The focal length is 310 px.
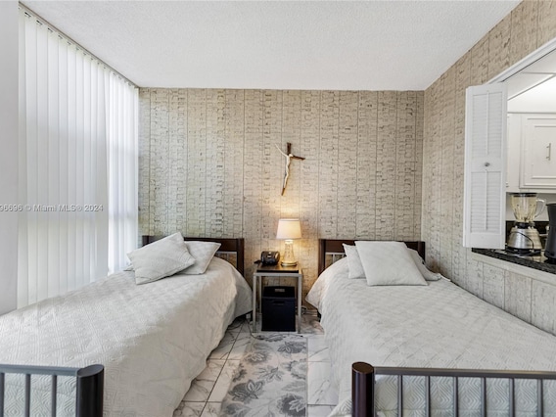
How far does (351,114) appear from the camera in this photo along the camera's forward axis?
3.54 metres

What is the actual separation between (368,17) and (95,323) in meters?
2.66

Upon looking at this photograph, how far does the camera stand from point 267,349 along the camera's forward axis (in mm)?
2752

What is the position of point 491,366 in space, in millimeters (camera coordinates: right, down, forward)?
(927, 684, 1285)

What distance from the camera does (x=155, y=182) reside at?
3703 mm

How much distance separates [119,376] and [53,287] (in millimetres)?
1543

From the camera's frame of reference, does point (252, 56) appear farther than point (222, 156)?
No

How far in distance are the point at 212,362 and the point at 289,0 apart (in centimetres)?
277

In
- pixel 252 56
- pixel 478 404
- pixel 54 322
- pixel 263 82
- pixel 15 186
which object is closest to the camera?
pixel 478 404

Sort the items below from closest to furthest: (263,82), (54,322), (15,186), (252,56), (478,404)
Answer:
(478,404) → (54,322) → (15,186) → (252,56) → (263,82)

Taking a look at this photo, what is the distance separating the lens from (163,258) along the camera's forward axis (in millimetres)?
2896

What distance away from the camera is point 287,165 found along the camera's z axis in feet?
11.6

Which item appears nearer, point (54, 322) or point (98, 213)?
point (54, 322)

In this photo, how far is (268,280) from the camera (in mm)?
3629

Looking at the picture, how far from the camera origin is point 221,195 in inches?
143

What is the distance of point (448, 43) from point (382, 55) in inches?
20.9

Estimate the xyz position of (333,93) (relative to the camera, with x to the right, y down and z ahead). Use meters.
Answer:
(0.65, -1.34, 3.55)

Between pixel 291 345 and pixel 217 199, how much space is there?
70.7 inches

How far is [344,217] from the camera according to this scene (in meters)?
3.56

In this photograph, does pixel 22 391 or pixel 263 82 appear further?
pixel 263 82

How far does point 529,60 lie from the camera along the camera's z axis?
191 cm

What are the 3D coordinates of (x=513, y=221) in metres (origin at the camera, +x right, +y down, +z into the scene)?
(2.11, 0.12, 2.65)

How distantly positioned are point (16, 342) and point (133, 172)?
7.85 ft
